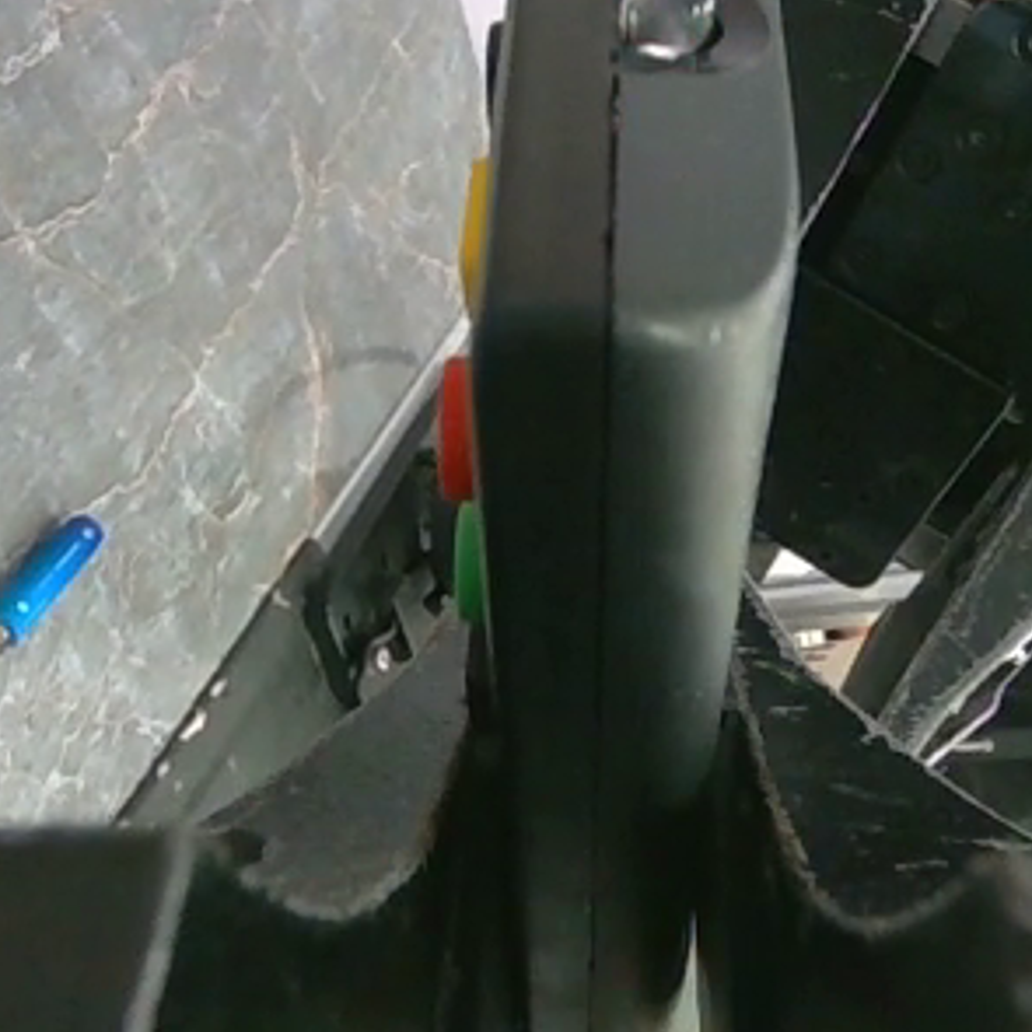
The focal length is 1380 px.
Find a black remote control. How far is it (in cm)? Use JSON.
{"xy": [617, 264], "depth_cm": 6.0}
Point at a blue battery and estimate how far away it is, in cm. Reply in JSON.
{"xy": [40, 582], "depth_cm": 32.4}
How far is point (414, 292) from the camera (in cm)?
59.8
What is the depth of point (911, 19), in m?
0.173
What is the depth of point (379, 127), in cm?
58.8
